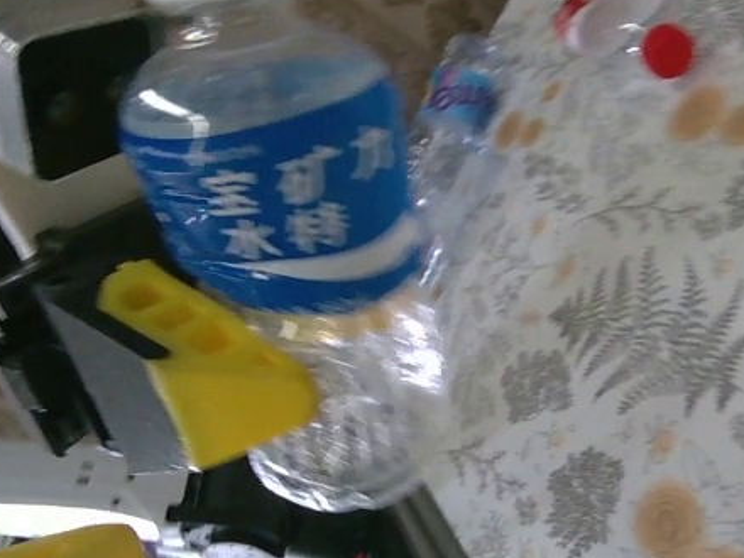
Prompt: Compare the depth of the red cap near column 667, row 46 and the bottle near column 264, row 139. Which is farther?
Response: the red cap

